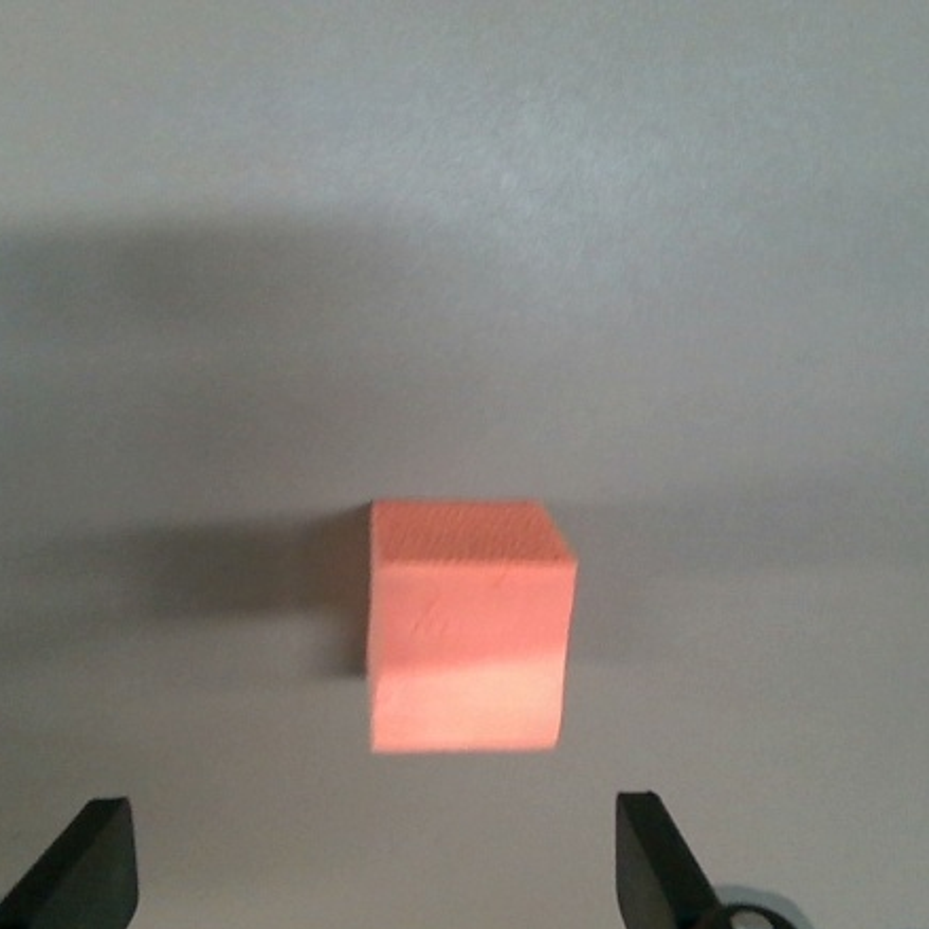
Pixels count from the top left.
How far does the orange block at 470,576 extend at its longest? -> 8.2 centimeters
